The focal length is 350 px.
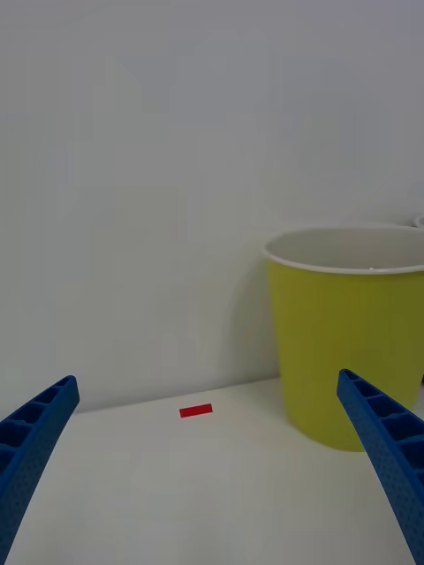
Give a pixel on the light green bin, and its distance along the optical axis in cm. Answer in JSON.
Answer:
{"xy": [354, 353], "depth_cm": 34.6}

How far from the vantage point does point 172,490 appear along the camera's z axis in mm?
378

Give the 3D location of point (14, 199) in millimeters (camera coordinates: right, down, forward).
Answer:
(-231, -101, 406)

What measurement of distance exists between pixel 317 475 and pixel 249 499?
0.264 feet

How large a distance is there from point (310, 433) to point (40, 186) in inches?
17.38

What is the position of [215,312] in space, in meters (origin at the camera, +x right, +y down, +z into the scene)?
(0.006, 0.041, 0.499)

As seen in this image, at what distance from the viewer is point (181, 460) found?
0.416m

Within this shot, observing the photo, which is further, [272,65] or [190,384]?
[190,384]

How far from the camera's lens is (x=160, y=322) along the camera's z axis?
19.29 inches

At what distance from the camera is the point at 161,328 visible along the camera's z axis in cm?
49.3

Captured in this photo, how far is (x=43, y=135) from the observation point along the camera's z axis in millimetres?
390

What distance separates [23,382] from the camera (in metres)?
0.484

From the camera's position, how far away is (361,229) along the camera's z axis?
0.473 metres

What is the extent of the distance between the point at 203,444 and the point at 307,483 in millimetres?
131

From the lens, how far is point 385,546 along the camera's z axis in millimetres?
306

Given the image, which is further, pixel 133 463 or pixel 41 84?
pixel 133 463

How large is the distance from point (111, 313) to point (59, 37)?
12.73 inches

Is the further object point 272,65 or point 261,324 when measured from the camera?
point 261,324
